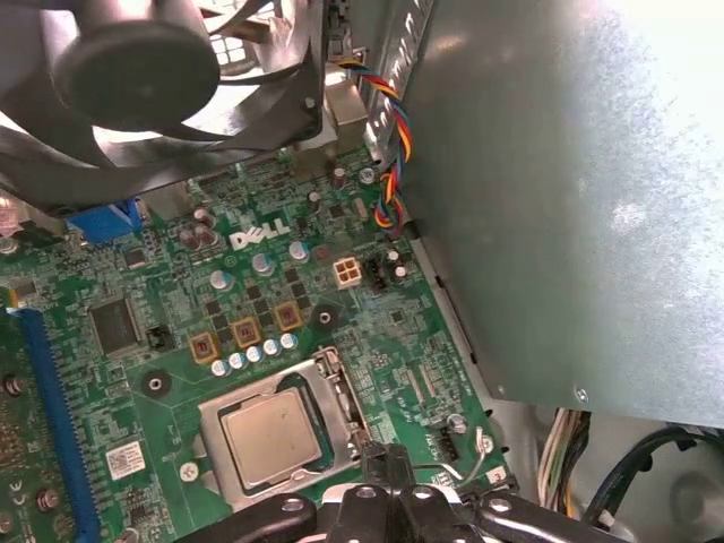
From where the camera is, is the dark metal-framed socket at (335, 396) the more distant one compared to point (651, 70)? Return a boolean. True
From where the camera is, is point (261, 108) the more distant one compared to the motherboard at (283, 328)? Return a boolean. False
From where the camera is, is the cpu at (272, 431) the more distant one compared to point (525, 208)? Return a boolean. True
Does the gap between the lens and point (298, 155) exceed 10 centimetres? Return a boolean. True
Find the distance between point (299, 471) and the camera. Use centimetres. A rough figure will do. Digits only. 18
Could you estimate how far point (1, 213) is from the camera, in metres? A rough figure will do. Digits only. 0.17
